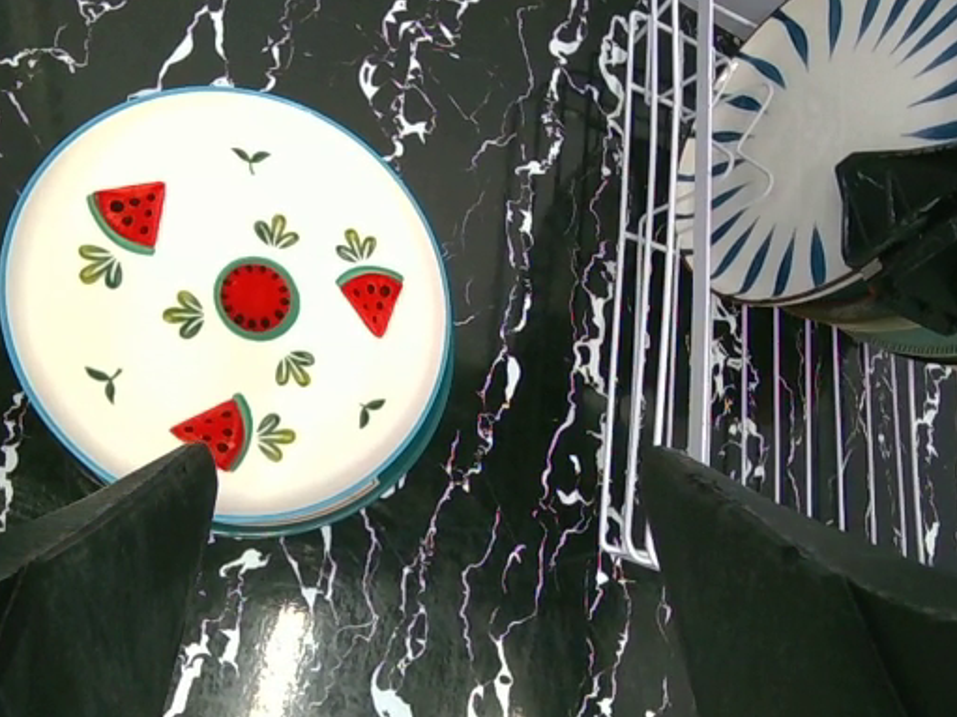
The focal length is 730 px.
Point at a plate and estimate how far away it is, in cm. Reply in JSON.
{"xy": [221, 272], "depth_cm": 34.7}
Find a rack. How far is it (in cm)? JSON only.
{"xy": [671, 92], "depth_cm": 52.5}
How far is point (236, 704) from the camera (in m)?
0.33
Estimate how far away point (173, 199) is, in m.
0.34
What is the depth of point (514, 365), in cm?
43.0
